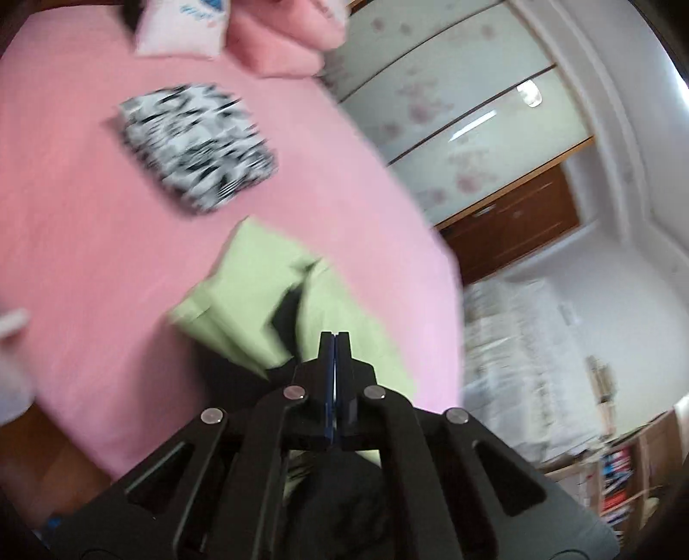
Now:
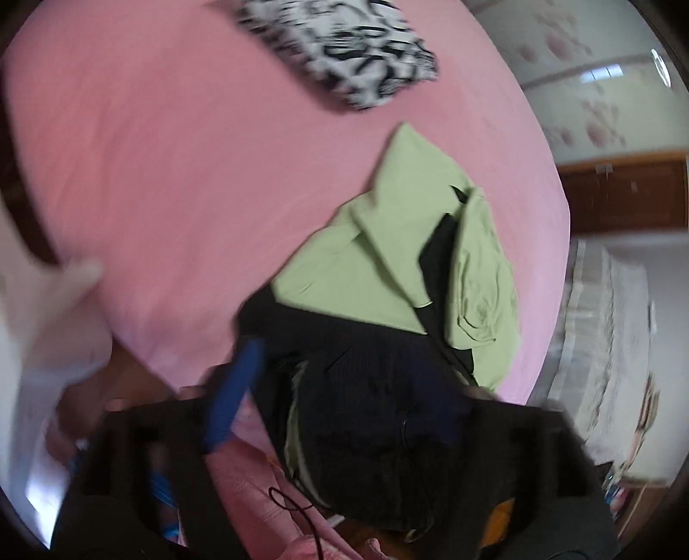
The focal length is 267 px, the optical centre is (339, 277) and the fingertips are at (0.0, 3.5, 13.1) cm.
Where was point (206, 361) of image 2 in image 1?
[110, 414]
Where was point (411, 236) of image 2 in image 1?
[253, 311]
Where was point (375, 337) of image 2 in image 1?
[235, 400]
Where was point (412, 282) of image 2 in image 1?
[258, 347]
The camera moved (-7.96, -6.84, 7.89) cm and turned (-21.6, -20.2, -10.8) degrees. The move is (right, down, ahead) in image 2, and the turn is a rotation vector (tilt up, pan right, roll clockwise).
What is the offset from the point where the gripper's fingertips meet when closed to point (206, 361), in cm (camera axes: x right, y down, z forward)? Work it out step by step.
In image 1: (110, 414)
Lens distortion: too large to triangulate
Depth by eye ~ 24.2 cm
Right of the camera ~ -13.7 cm
Down from the camera ~ 8.7 cm
From the fingertips = (right, down, depth) - fingertips = (-13.7, 8.7, 24.2) - (0.0, 3.5, 13.1) = (-13.7, 5.2, 11.1) cm
Would closing now pinch that exact spot? no
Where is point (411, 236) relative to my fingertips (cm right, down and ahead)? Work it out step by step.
In image 1: (253, 311)
Lens distortion: too large to triangulate
Depth by eye ~ 35.5 cm
Right of the camera ~ 10.0 cm
Down from the camera ~ -5.6 cm
From the fingertips = (right, down, depth) - fingertips = (10.0, -5.6, 35.5) - (0.0, 3.5, 13.1) = (10.0, -9.1, 22.4) cm
Would closing now pinch that exact spot? no
